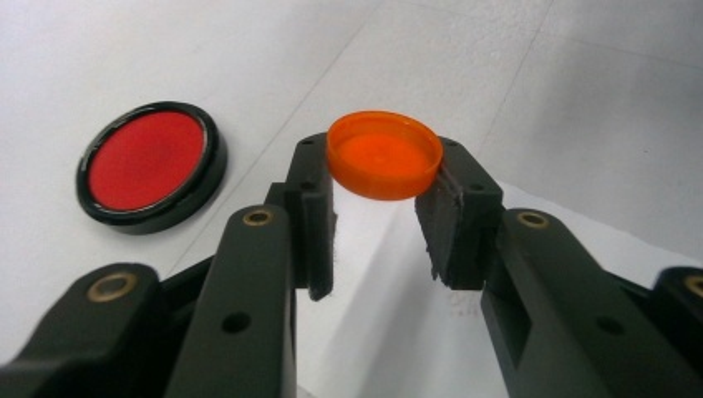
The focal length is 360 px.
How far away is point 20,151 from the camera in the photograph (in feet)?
0.645

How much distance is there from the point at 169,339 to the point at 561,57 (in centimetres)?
20.7

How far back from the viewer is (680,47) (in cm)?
17.6

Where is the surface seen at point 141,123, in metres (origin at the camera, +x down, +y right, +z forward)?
(-0.038, -0.104, 0.178)

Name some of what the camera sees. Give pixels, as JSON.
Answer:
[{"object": "orange cap", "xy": [383, 155]}]

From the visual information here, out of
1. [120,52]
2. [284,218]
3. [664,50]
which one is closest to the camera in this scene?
[284,218]

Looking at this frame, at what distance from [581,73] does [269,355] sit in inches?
7.74

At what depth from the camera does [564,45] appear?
186 mm

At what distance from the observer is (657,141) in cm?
15.3

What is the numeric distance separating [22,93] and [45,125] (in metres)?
0.040

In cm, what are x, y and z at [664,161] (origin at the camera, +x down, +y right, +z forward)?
(-1.6, 12.9, 14.8)

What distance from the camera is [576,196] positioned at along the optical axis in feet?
0.476

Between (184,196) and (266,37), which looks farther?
(266,37)

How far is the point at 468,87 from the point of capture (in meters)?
0.180

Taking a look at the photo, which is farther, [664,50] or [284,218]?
[664,50]

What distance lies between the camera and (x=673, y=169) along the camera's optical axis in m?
0.146

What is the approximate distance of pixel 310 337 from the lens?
0.430 feet

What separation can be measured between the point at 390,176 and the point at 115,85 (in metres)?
0.212
